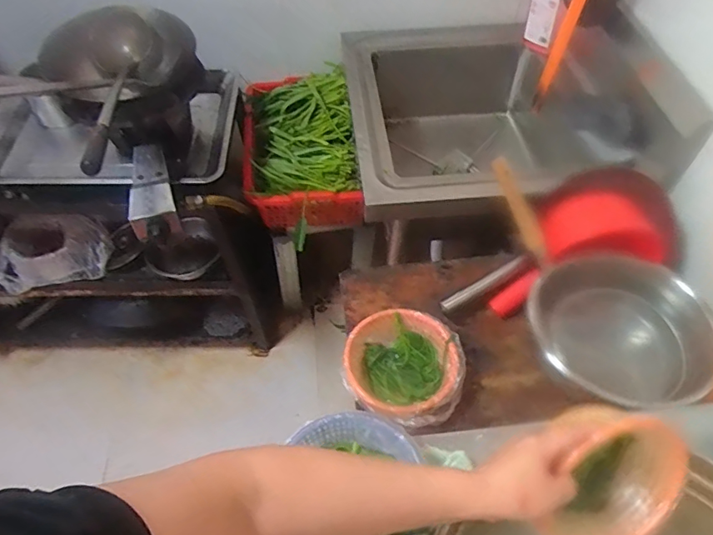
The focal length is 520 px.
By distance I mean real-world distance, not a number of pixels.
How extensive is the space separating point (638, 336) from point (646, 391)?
0.092 metres

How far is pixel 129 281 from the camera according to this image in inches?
56.58

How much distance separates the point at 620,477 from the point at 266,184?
3.199 ft

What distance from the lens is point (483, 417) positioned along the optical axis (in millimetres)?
849

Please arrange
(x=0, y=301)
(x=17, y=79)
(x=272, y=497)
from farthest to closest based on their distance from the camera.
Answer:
(x=0, y=301) > (x=17, y=79) > (x=272, y=497)

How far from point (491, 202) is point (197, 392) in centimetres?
124.1

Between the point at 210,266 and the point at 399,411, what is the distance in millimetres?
766

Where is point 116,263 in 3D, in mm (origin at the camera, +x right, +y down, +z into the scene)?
(-686, -11, 1472)

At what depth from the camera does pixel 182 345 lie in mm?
1776

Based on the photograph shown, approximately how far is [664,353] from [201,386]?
142.2 centimetres

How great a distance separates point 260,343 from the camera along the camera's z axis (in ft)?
5.945

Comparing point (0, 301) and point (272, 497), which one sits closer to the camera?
point (272, 497)

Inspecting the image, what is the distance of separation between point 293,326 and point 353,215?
0.585 m

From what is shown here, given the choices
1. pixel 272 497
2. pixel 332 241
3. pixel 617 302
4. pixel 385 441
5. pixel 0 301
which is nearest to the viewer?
pixel 272 497

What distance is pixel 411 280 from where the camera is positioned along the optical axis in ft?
3.383

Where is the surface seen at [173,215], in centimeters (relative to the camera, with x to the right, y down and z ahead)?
(-35.5, -10.1, 100.0)

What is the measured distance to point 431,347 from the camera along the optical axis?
0.893 meters

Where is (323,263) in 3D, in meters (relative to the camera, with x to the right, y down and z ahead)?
(-0.100, -0.011, 1.565)

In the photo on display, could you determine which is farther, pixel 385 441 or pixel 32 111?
pixel 32 111

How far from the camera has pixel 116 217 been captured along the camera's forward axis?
147.2cm

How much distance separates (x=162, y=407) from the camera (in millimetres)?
1781

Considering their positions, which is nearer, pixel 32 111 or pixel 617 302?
pixel 617 302

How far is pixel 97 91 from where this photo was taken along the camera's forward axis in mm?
1115
